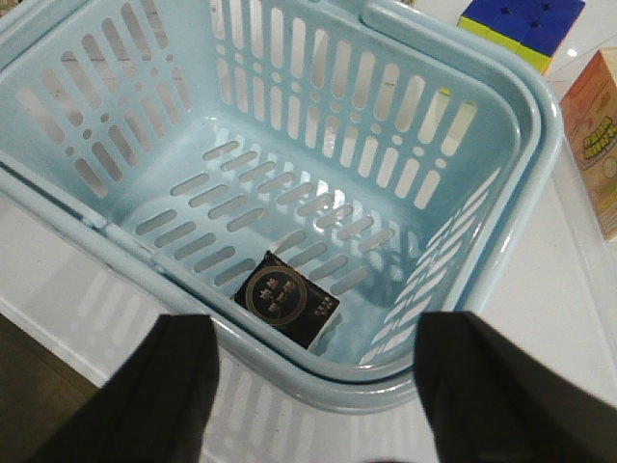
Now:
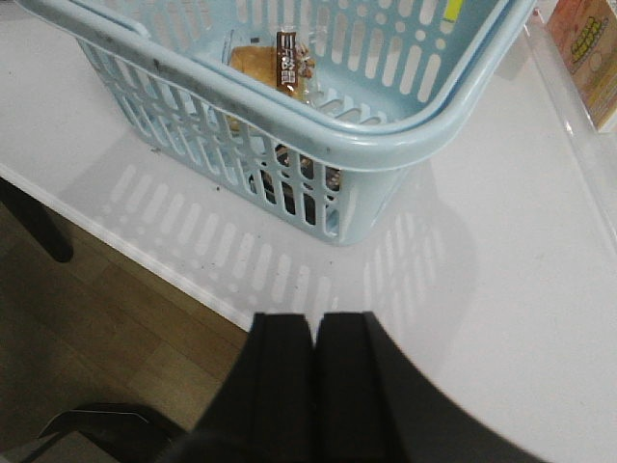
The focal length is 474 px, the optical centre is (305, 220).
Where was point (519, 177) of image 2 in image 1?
[521, 292]
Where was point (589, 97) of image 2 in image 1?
[600, 202]
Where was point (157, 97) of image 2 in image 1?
hidden
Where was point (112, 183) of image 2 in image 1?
[80, 294]
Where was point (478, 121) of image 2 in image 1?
hidden
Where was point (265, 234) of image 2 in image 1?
hidden
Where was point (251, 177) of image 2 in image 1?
hidden
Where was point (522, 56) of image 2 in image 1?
hidden
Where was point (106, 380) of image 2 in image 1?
hidden
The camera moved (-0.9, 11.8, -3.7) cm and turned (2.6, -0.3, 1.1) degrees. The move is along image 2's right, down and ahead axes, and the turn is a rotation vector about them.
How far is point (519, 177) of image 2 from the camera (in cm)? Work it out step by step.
Same point in image 1: (521, 292)
Lens distortion: small
Without the rotation = (521, 292) rotated by (-2.6, 0.3, -1.1) degrees = (527, 310)
Shift in y = 310 - 177 = 133 px
Pixels from centre = 310 - 220 = 90 px
Depth = (focal length * move down - pixels from centre * move ahead) / shift = (474 * 11.8 - 90 * (-3.7)) / 133 = (5593.2 - (-333)) / 133 = 5926.2 / 133 = 44.6 cm
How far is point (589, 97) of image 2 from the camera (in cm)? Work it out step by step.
Same point in image 1: (600, 202)
Lens distortion: small
Without the rotation = (600, 202) rotated by (-2.6, 0.3, -1.1) degrees = (603, 218)
Shift in y = 218 - 97 = 121 px
Pixels from centre = 218 - 220 = -2 px
Depth = (focal length * move down - pixels from centre * move ahead) / shift = (474 * 11.8 - (-2) * (-3.7)) / 121 = (5593.2 - 7.4) / 121 = 5585.8 / 121 = 46.2 cm
